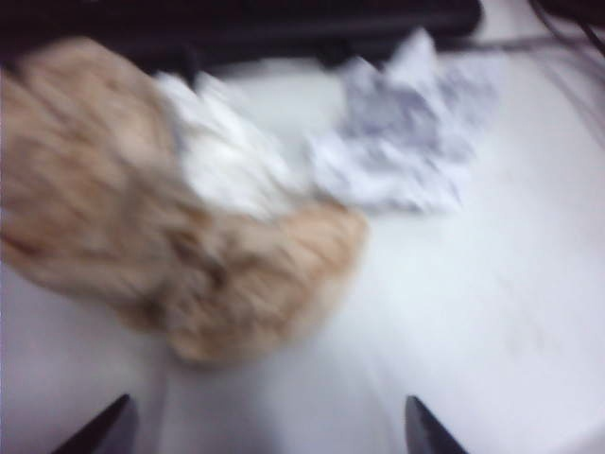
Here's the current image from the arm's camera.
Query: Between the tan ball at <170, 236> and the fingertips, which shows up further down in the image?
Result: the fingertips
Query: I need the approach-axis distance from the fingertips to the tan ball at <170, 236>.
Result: 22 mm
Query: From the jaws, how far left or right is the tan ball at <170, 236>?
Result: 24 mm left
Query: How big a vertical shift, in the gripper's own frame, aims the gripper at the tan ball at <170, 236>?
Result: 29 mm up
